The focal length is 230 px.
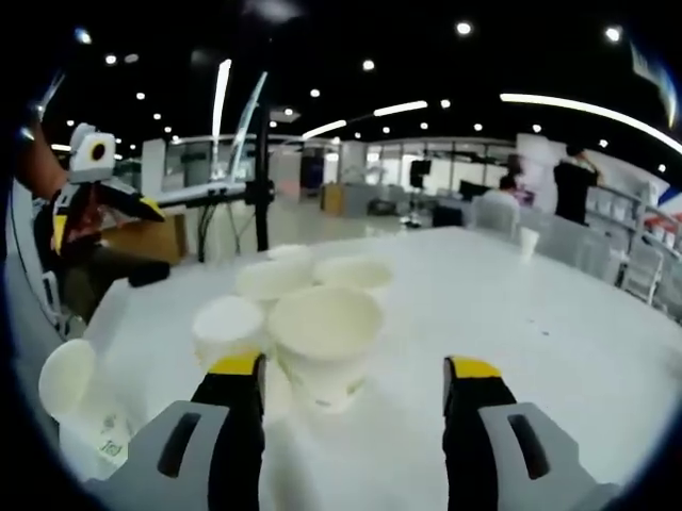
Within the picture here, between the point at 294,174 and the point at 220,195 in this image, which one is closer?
the point at 220,195

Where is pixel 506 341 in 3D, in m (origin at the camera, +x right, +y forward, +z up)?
(0.197, 0.225, -0.106)

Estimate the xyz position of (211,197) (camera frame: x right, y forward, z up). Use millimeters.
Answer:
(-263, 353, 115)

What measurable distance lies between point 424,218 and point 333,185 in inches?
86.59

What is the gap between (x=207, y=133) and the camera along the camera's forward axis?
4475 millimetres

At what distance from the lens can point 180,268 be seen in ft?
1.186

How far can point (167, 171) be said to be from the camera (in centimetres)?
423.6

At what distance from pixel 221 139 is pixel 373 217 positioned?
456.9 cm

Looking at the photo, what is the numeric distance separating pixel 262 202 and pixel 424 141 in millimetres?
5528

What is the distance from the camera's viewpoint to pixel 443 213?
13.180 feet

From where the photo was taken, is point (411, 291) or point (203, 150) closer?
point (411, 291)

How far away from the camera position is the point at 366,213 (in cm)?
521.1

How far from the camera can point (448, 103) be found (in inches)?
114.94

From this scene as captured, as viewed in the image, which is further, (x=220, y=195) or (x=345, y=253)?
(x=345, y=253)

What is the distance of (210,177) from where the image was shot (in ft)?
16.038

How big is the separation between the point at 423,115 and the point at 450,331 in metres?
5.898

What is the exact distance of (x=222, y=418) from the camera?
0.052 metres
